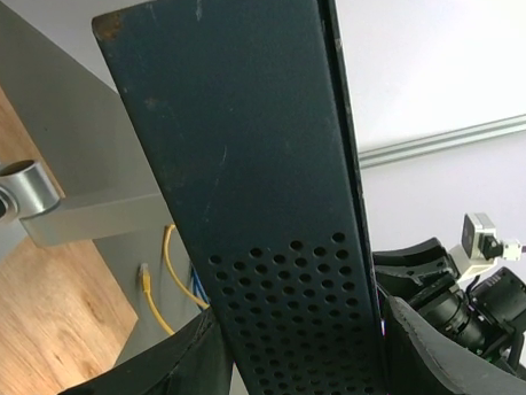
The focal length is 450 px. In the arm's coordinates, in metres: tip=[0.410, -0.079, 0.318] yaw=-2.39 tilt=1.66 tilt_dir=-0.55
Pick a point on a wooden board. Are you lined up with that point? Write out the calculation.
Wooden board: pixel (45, 324)
Where the gripper would land if lowered straight down: left of the picture
Error right in the picture: about 0.097 m
Error up in the picture: about 0.183 m
Picture right, in the arm's axes = (cos(yaw), sin(yaw)) = (cos(-2.39), sin(-2.39)) = (-0.731, -0.683)
Picture up, in the arm's axes = (-sin(yaw), cos(yaw)) = (0.683, -0.731)
Move = error right * picture right + error up * picture up = 0.097 * (-0.731, -0.683) + 0.183 * (0.683, -0.731) = (0.054, -0.200) m
Target = tip + move = (0.410, -0.079) + (0.054, -0.200) = (0.464, -0.279) m
Length of the move = sqrt(0.054^2 + (-0.200)^2) = 0.207 m
Lined up (within 0.02 m)? 0.207 >= 0.02, so no
